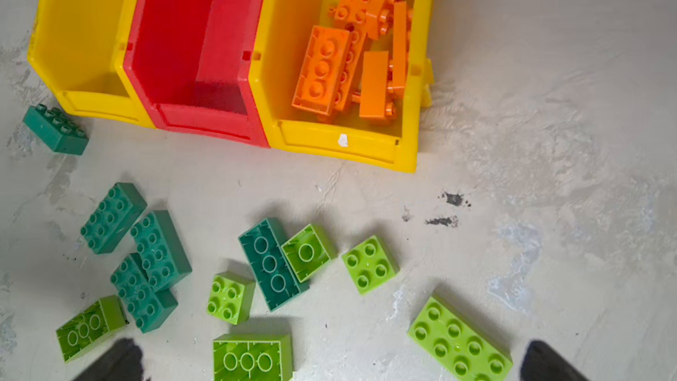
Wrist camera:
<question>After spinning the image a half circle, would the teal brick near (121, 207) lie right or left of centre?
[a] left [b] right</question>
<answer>[b]</answer>
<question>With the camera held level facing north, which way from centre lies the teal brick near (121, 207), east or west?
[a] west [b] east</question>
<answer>[a]</answer>
